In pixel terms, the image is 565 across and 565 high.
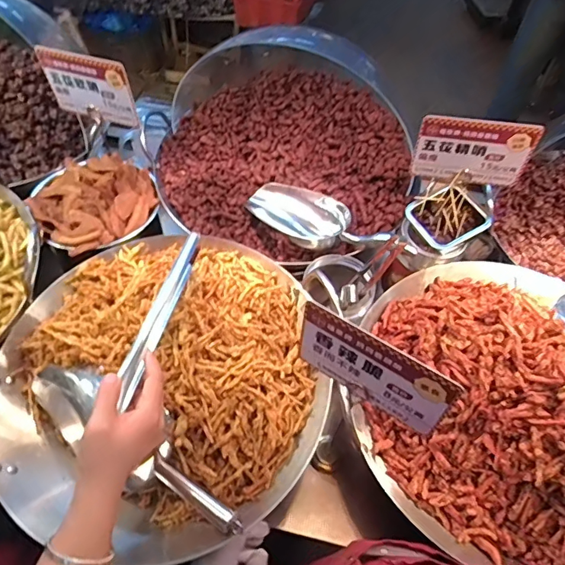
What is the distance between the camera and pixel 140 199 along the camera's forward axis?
2.212 feet

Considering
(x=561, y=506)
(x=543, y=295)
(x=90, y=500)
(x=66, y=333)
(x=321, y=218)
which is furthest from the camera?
(x=321, y=218)

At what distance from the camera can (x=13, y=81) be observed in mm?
706

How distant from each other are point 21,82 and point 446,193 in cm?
67.1

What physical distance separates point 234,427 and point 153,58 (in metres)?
1.964

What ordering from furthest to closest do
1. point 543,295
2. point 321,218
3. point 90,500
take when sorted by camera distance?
point 321,218 > point 543,295 > point 90,500

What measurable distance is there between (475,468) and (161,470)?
322mm

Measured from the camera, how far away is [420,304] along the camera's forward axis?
59.2 centimetres

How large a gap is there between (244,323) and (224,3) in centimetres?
164.8

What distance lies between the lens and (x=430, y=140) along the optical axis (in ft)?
1.970

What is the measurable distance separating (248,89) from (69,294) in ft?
1.382

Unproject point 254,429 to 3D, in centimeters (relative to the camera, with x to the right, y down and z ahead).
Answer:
(-3.0, 15.8, 48.6)

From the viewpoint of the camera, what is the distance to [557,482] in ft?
1.418

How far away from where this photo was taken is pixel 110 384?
408 millimetres

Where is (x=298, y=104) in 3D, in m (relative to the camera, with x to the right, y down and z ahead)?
(0.026, -0.280, 0.712)

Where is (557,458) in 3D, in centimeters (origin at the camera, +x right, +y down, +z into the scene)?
(26.3, 16.8, 43.3)

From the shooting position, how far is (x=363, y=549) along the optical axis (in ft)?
1.364

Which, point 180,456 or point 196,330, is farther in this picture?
point 196,330

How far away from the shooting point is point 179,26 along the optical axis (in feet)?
6.126

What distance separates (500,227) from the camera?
26.38 inches

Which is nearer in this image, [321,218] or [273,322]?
[273,322]

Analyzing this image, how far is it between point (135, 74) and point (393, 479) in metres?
2.099

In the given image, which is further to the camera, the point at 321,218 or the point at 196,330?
the point at 321,218
